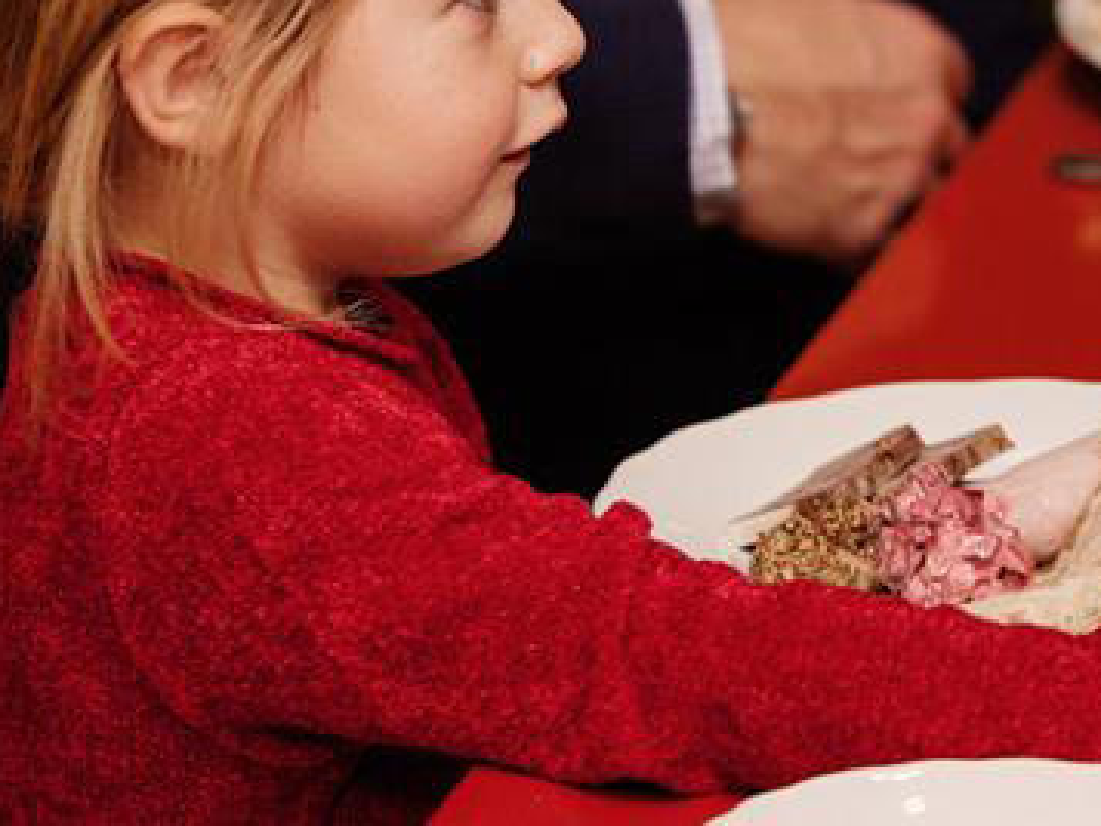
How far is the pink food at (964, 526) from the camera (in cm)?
143.5
